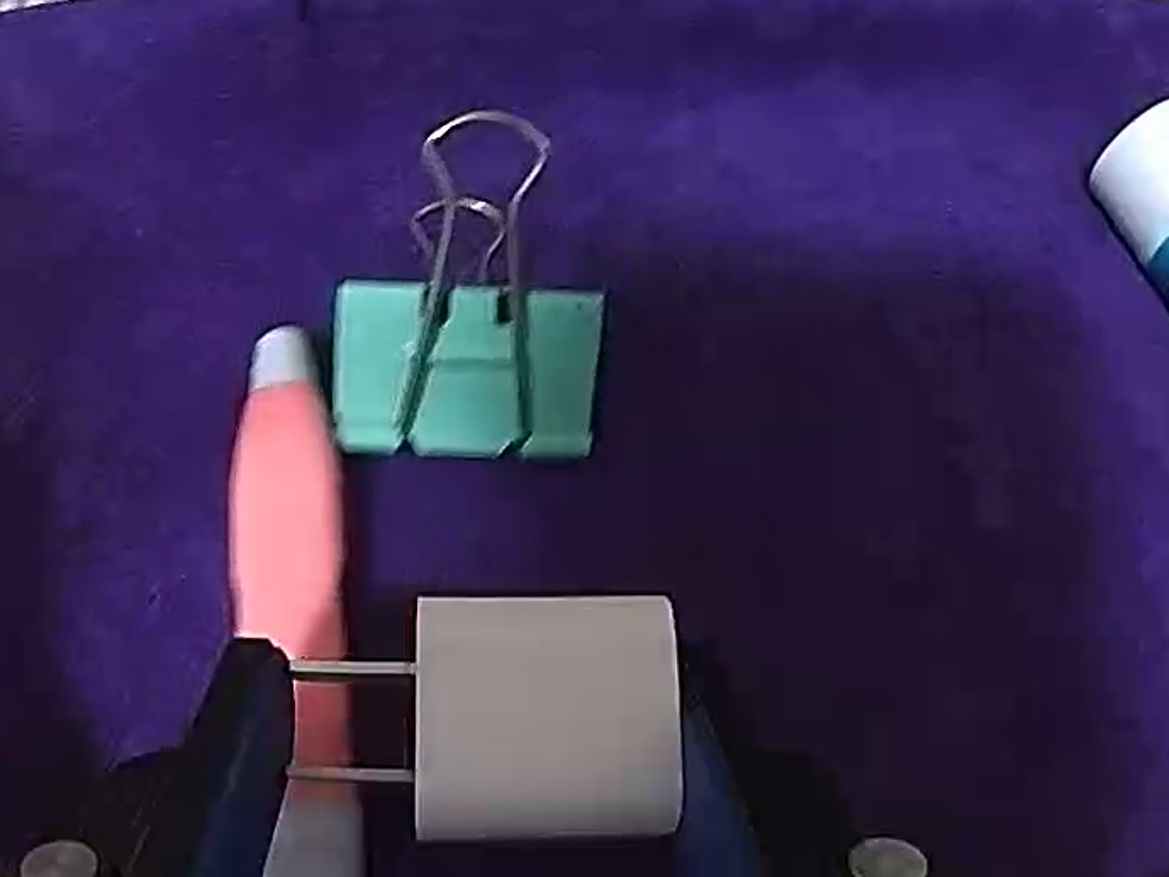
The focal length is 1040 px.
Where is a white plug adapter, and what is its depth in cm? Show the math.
Position in the image: (543, 718)
Edges: (547, 598), (549, 841)
Size in pixels = √((549 - 547)² + (841 - 598)²) = 243 px
Actual size ≈ 2.6 cm
Depth = focal length × actual size / size in pixels = 1040 × 2.6 / 243 = 11.1 cm
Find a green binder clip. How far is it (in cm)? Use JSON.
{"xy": [470, 370], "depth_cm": 16.4}
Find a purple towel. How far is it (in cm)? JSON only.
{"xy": [825, 280], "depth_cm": 19.7}
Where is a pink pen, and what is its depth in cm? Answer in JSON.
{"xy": [285, 516], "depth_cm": 15.0}
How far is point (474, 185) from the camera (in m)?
0.20
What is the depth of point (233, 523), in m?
0.15
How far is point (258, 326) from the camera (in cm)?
17.7
